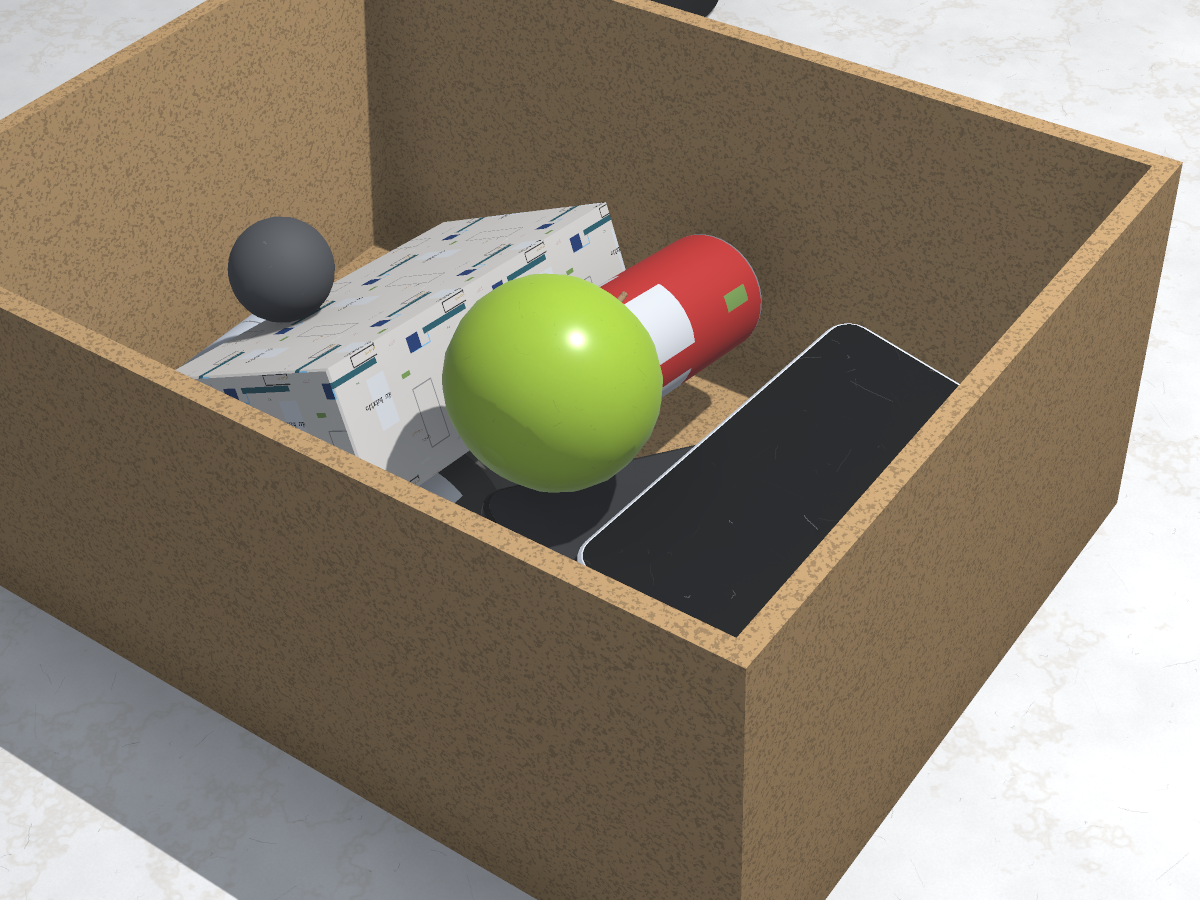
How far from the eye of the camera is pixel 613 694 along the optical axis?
56.3 centimetres

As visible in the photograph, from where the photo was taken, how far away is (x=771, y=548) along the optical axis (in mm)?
678

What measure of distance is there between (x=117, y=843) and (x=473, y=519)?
22.3cm

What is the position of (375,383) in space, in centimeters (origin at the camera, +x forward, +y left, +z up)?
(70.8, 8.4, 2.5)

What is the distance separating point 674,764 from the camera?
565mm

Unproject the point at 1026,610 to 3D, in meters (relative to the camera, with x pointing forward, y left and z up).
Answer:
(0.747, -0.168, -0.063)

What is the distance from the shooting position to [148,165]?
81.6 cm

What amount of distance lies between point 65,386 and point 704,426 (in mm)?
302

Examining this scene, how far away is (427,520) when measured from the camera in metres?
0.57

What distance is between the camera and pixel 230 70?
0.84m

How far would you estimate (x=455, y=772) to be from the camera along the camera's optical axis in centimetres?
65.0

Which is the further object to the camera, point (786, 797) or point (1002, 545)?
point (1002, 545)

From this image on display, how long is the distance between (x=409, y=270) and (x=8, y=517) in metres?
0.19

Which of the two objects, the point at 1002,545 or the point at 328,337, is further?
the point at 328,337

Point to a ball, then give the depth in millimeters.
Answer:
(281, 269), 749 millimeters

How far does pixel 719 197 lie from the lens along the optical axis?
0.83 metres

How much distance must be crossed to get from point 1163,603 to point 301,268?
14.55 inches

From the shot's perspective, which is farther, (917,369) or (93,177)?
(93,177)
